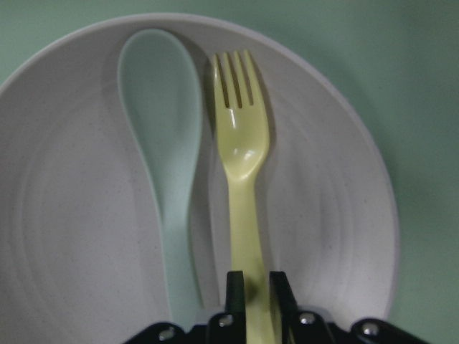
If you cropped inward from the right edge of this photo, which would be cut off first, the spoon @ (158, 80) or the fork @ (242, 132)?
a. the fork
b. the spoon
-> a
If the items were listed from top to bottom as they appear in the image, would the fork @ (242, 132) come before the spoon @ (158, 80)?
a. yes
b. no
-> b
Swinging the camera to the right, is the plate @ (82, 263) lost from view later or earlier than the middle of the current shot?
a. later
b. earlier
-> b
If the arm swaps the places of the fork @ (242, 132) and the spoon @ (158, 80), which way does the spoon @ (158, 80) travel in the image, left or right?
a. right
b. left
-> a
